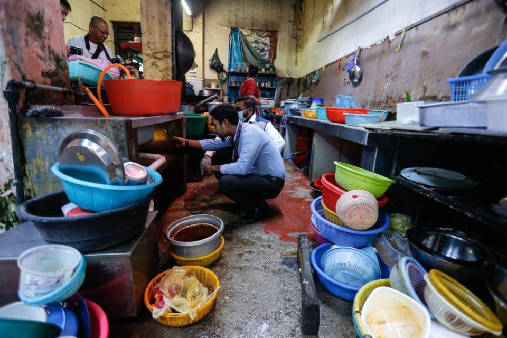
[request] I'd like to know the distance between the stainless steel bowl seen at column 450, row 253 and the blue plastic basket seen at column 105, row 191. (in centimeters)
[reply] 173.3 cm
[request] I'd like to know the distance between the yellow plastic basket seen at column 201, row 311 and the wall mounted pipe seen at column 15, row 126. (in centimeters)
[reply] 133.8 cm
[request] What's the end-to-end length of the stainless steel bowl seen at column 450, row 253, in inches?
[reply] It measures roughly 18.0 in.
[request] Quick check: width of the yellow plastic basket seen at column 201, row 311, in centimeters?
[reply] I'd estimate 35.3 cm.
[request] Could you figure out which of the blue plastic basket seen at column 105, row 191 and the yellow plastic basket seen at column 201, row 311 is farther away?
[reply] The farther one is the yellow plastic basket.
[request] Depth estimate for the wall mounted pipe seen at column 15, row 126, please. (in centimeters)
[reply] Somewhere near 143.8 cm.
